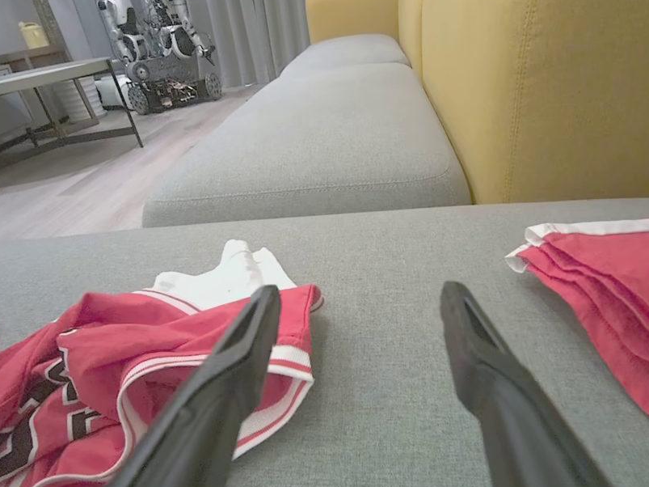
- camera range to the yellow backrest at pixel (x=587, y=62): 444 mm
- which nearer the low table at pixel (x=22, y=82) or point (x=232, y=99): The low table at pixel (x=22, y=82)
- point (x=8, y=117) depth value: 2443 mm
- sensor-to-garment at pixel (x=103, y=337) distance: 225 mm
